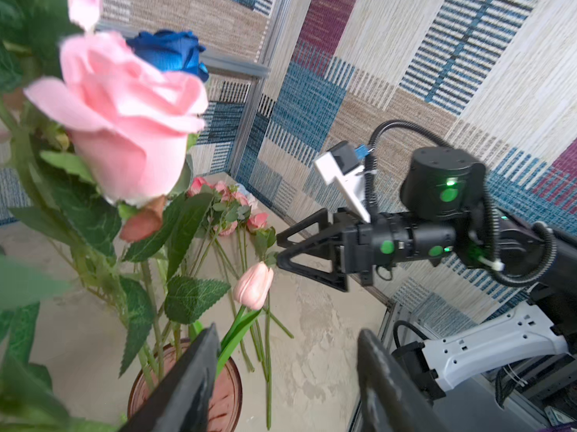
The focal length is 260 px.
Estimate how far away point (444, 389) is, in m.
0.441
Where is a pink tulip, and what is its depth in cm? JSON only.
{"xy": [254, 286], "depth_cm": 25.4}
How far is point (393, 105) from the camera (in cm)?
68.4
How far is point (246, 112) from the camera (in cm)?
93.9
